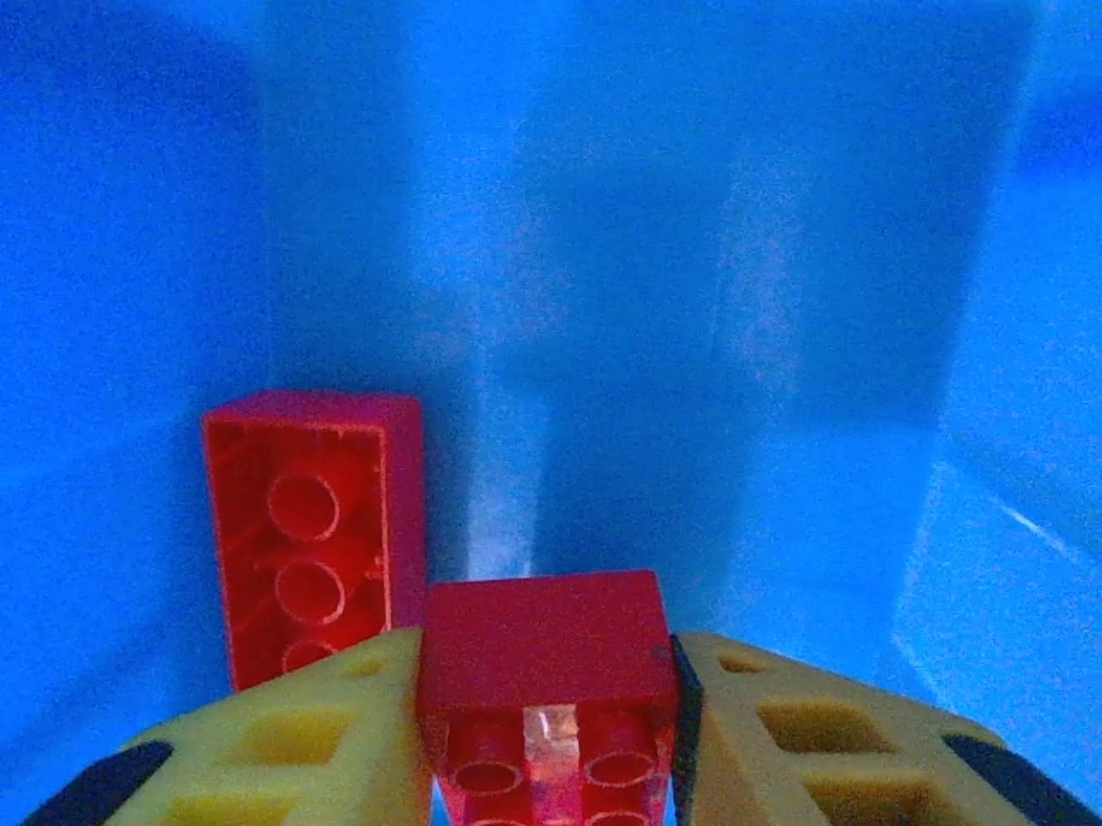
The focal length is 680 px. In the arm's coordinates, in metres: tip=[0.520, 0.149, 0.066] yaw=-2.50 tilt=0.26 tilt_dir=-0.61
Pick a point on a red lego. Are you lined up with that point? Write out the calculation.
Red lego: pixel (548, 682)
Going straight down, the gripper lands at: (553, 670)
Offset right in the picture ≈ 0.000 m
Offset up in the picture ≈ 0.006 m
Picture right, in the arm's axes = (cos(yaw), sin(yaw)) = (cos(-2.50), sin(-2.50)) = (-0.801, -0.598)
Picture up, in the arm's axes = (-sin(yaw), cos(yaw)) = (0.598, -0.801)
Move = offset right * picture right + offset up * picture up = 0.000 * (-0.801, -0.598) + 0.006 * (0.598, -0.801) = (0.004, -0.005) m
New position = tip + move = (0.520, 0.149) + (0.004, -0.005) = (0.524, 0.144) m
Length of the move = sqrt(0.004^2 + (-0.005)^2) = 0.006 m
Lined up (within 0.02 m)? 0.006 < 0.02, so yes
